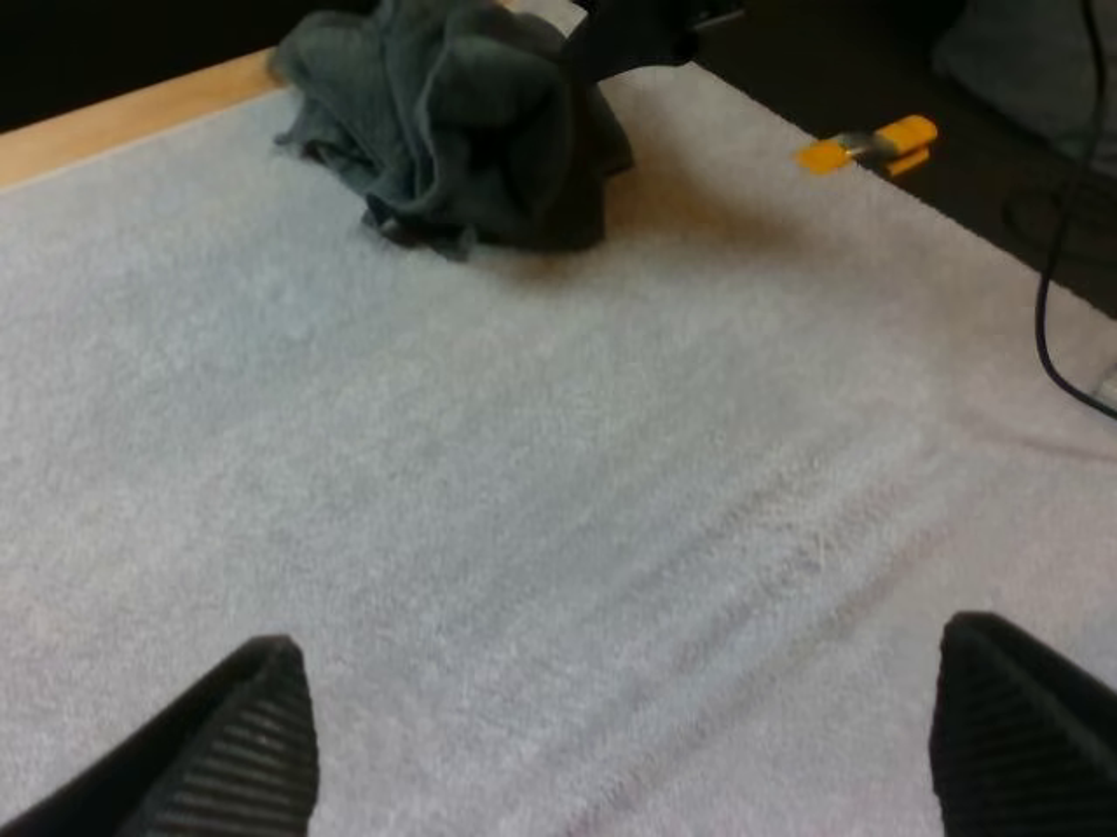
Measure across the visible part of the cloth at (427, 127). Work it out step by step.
Physical span ~ 21.0 cm
Opposite edges: (294, 127), (618, 127)
Span in pixels = 618 - 294 = 324 px
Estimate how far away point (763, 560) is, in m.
0.517
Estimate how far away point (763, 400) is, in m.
0.588
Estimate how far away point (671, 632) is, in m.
0.485
